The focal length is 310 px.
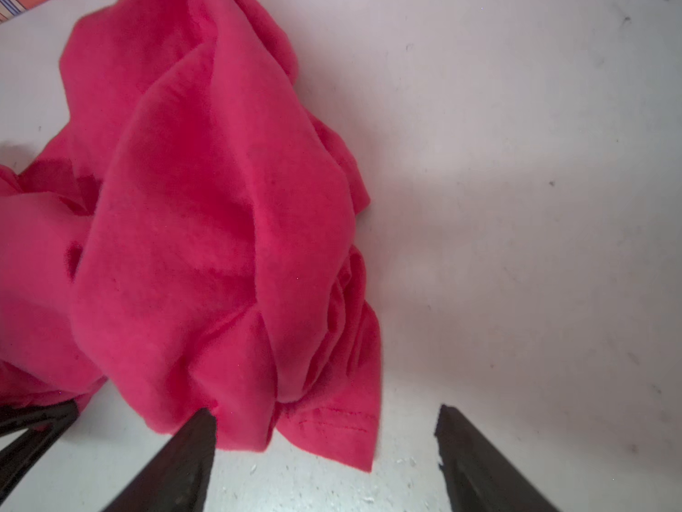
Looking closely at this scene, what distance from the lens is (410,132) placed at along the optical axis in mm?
172

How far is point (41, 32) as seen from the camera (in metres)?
0.33

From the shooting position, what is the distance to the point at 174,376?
120 millimetres

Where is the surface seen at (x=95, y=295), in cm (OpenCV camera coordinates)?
(-9.4, 1.4, 11.2)

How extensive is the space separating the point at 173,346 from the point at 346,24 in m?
0.21

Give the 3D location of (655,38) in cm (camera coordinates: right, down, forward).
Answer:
(14.2, -9.3, 14.5)

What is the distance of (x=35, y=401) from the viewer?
0.613 feet

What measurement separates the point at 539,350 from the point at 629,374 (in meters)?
0.03

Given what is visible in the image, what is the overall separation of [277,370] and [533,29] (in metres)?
0.20

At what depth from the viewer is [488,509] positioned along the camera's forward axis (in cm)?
7.0

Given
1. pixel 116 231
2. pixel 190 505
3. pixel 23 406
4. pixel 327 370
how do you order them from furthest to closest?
1. pixel 23 406
2. pixel 327 370
3. pixel 116 231
4. pixel 190 505

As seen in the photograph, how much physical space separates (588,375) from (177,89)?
0.665ft

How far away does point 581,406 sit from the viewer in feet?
0.42

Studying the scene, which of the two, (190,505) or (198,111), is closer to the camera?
(190,505)

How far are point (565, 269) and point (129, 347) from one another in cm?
18.2

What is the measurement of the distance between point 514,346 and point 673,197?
0.09 metres

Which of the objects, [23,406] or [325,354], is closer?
[325,354]

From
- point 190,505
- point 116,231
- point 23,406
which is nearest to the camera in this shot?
point 190,505

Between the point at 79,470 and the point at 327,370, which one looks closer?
the point at 327,370

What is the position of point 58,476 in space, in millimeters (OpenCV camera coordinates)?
(-193, 141, 202)

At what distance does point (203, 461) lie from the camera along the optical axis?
0.08m

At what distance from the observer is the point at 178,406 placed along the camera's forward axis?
12.3cm

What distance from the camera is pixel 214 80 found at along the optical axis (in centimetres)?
12.3
